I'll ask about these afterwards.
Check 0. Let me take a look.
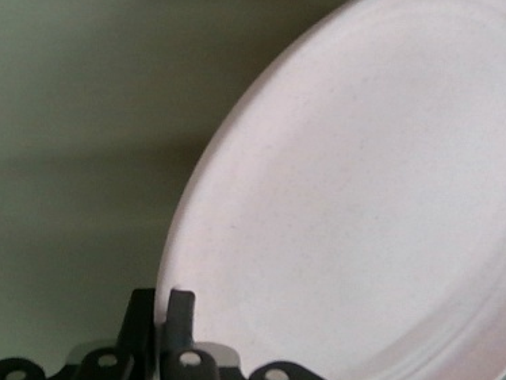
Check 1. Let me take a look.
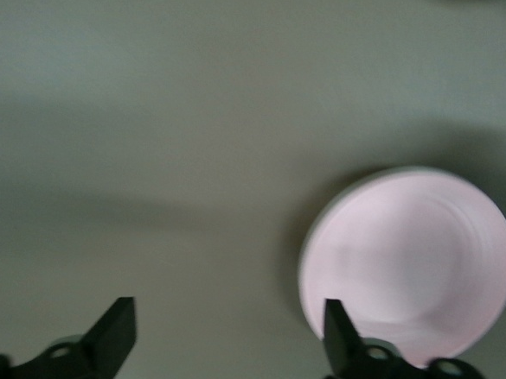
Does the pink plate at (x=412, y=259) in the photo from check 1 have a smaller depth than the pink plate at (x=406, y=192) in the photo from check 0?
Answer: No.
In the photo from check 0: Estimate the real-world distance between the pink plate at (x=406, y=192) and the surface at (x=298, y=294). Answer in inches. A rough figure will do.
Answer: 2 in.
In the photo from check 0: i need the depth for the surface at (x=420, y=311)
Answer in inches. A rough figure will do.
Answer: 9 in.
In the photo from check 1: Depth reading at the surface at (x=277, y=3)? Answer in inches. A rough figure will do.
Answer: 11 in.
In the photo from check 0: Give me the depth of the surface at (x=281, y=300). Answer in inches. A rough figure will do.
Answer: 8 in.
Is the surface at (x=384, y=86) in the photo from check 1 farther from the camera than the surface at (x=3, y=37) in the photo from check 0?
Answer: Yes.
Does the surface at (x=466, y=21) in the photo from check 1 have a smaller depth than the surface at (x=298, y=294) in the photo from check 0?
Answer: No.
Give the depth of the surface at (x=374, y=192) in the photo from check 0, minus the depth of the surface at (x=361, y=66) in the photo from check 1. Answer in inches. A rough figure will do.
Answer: -4 in.
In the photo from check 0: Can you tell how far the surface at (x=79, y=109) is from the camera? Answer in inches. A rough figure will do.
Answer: 8 in.
